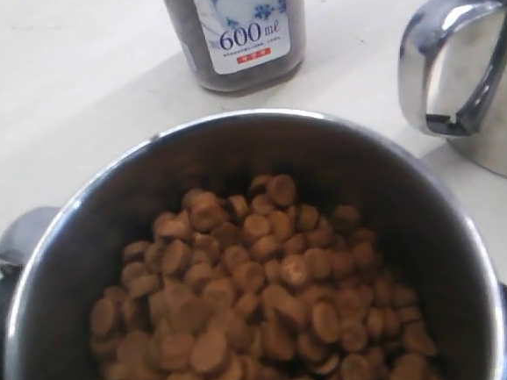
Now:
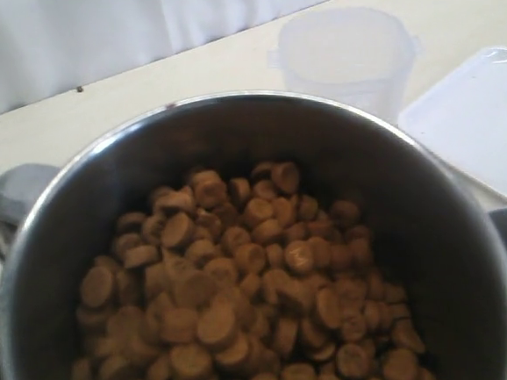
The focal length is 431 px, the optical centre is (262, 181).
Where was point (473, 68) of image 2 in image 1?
out of view
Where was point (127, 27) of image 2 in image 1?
out of view
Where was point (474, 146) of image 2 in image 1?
out of view
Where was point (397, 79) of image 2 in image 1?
out of view
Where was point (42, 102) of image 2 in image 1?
out of view
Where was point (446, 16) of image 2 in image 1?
out of view
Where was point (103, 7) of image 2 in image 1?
out of view
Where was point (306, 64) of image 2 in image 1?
out of view
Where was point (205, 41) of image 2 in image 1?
out of view
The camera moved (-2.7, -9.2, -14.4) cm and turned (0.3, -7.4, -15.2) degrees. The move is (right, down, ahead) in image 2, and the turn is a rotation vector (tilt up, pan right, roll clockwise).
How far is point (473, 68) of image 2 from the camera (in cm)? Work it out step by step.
In image 1: out of view, so can't triangulate
Depth by eye ≈ 48.4 cm
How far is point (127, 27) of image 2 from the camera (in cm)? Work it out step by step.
In image 1: out of view, so can't triangulate
Depth by eye ≈ 50.1 cm
